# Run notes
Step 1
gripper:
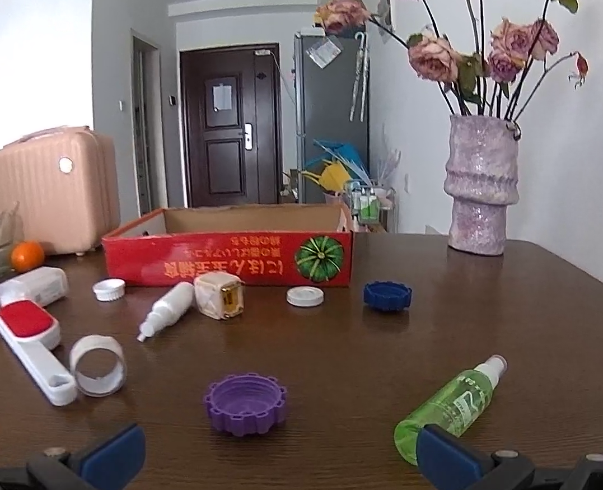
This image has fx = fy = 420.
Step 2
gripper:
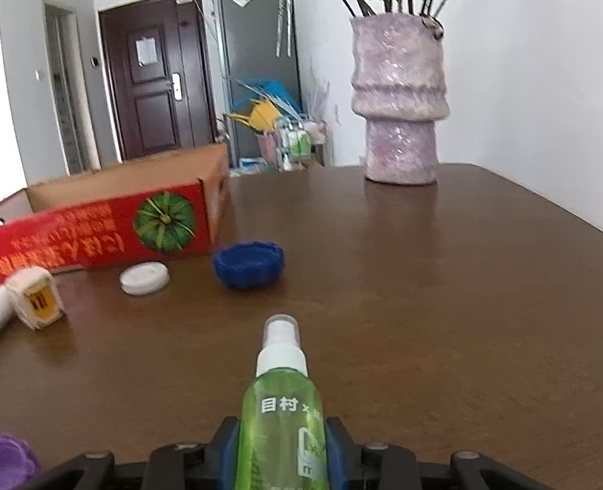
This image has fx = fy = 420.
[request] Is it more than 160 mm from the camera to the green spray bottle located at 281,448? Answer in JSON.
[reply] {"answer": false}
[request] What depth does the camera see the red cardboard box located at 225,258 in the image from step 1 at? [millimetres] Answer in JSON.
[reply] {"answer_mm": 508}
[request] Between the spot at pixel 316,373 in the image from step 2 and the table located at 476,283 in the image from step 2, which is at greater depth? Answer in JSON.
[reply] {"answer": "table located at 476,283 in the image from step 2"}
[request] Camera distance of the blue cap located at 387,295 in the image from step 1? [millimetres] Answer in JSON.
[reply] {"answer_mm": 431}
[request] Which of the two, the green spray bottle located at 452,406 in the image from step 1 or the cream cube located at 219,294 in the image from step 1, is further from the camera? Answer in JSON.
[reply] {"answer": "cream cube"}
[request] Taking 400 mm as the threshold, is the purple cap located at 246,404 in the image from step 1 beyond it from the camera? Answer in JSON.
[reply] {"answer": false}
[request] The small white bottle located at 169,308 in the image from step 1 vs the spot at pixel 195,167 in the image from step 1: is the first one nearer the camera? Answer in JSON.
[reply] {"answer": true}
